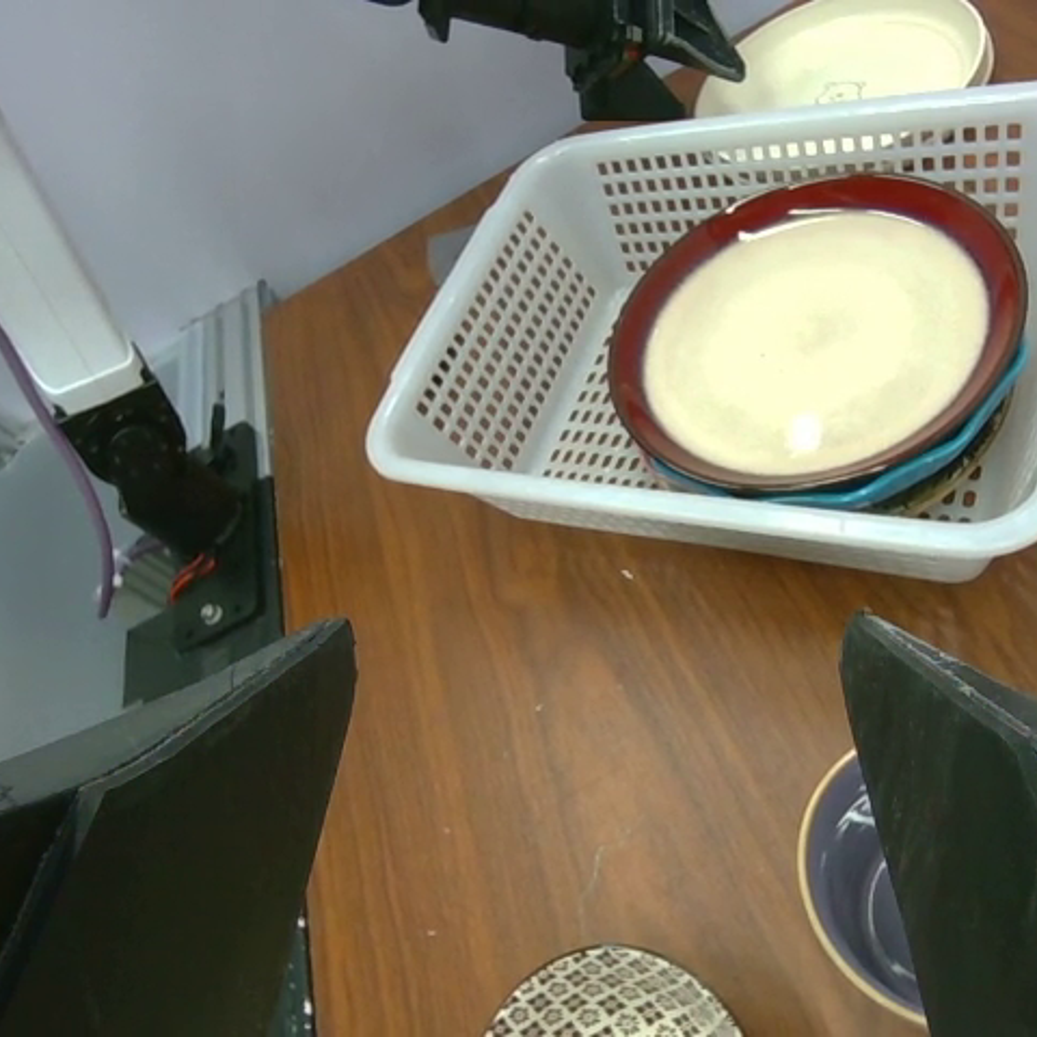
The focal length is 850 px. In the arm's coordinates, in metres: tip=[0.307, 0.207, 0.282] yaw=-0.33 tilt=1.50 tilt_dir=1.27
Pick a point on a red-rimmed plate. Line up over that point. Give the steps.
Red-rimmed plate: at (927, 204)
Spot straight below the gripper: (832, 920)
Gap right in the image ≈ 0.109 m
Gap up in the image ≈ 0.311 m
Image right, in the arm's axes = (cos(yaw), sin(yaw)) = (cos(-0.33), sin(-0.33)) = (0.946, -0.324)
Image up, in the arm's axes = (-sin(yaw), cos(yaw)) = (0.324, 0.946)
Move = gap right * image right + gap up * image up = 0.109 * (0.946, -0.324) + 0.311 * (0.324, 0.946) = (0.204, 0.259) m
Goal = tip + move = (0.307, 0.207) + (0.204, 0.259) = (0.511, 0.466) m
Distance to move = sqrt(0.204^2 + 0.259^2) = 0.330 m
Lined up before moving (within 0.02 m)? 0.330 >= 0.02, so no
